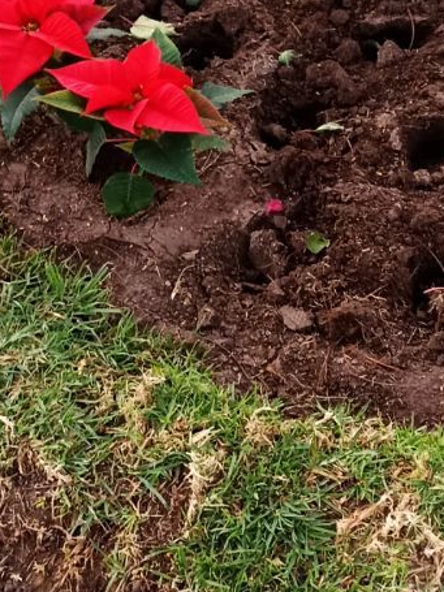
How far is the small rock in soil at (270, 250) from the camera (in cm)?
209.0
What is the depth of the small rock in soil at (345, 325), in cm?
199.8
